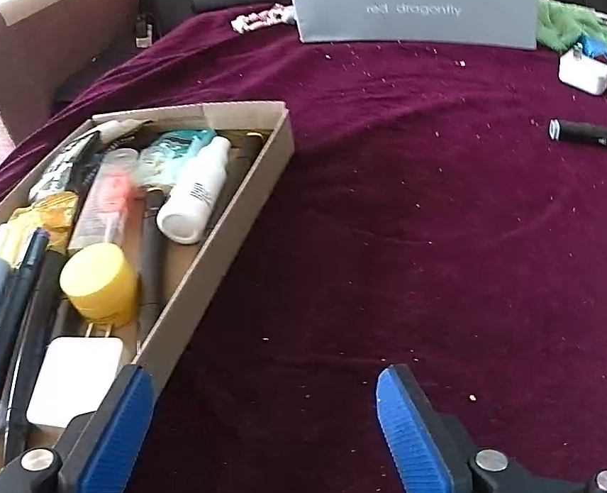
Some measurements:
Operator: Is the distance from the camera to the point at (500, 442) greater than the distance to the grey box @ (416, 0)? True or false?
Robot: false
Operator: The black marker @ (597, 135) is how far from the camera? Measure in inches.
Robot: Somewhere near 10.8 inches.
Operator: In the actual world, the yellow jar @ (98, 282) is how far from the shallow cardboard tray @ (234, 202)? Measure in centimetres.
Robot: I get 8.3 centimetres.
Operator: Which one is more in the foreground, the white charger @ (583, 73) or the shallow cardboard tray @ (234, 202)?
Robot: The closer one is the shallow cardboard tray.
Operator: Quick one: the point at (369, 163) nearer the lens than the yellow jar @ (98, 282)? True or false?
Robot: false
